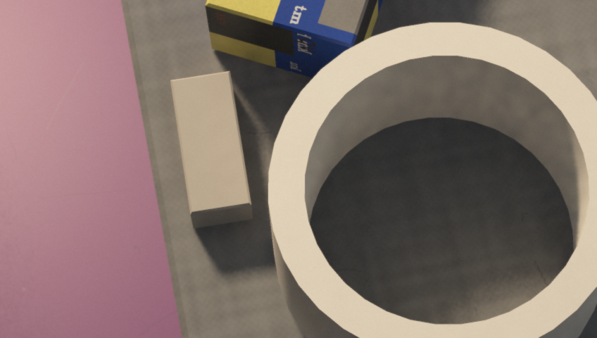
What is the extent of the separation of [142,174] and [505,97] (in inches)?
37.23

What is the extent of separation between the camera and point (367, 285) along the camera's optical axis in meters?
0.665

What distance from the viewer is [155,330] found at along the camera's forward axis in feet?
5.080

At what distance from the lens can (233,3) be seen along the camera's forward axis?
659mm

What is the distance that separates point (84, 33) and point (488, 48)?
1006 millimetres

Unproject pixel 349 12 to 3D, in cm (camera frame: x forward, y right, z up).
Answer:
(65.7, 1.4, 4.4)

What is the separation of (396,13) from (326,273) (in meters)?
0.108

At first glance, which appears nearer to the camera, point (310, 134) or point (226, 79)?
point (310, 134)

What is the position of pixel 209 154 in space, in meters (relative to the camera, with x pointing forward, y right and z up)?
(0.665, -0.025, 0.004)

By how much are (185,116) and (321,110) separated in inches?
2.10

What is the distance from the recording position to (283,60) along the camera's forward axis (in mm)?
680

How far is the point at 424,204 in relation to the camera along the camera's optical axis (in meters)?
0.673

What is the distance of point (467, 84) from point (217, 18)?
0.074 meters

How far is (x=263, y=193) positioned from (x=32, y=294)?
35.53 inches

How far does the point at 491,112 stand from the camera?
66.9 centimetres

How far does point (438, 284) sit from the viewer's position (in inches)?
26.18

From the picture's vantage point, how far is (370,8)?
66.9 cm

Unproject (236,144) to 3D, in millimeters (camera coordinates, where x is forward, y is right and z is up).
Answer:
(666, -18, 7)

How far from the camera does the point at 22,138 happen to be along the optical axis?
1.596m

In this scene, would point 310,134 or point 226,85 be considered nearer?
point 310,134
